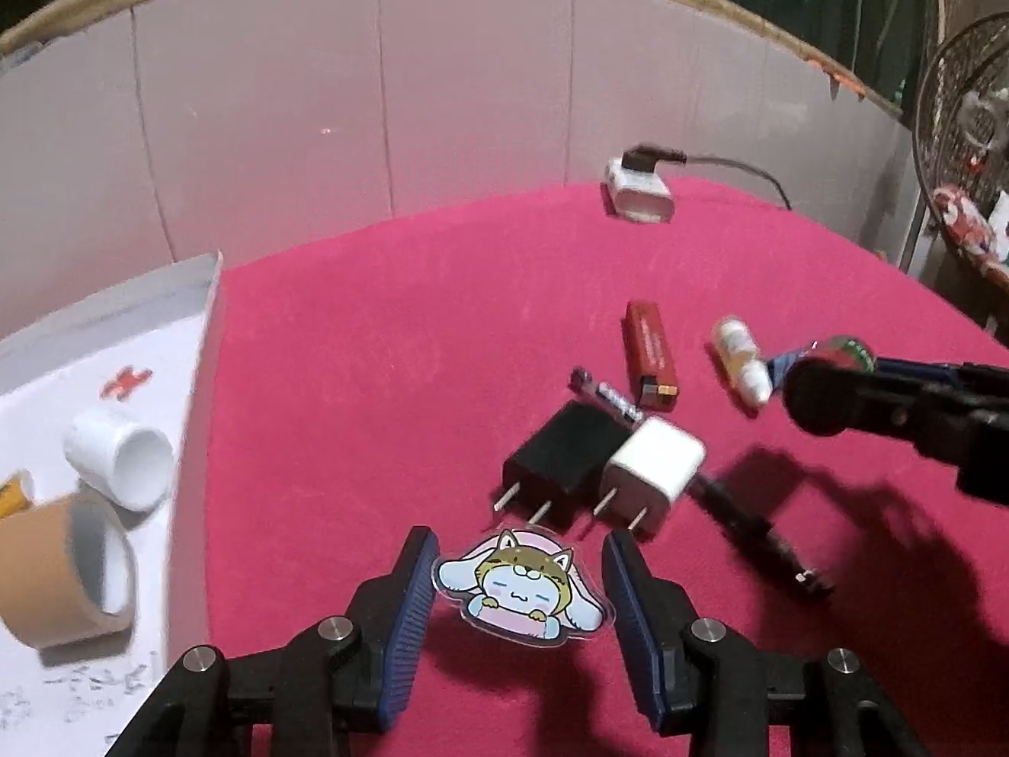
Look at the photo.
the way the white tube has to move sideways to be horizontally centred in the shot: right.
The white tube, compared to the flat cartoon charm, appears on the left side in the image.
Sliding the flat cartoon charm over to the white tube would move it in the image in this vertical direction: up.
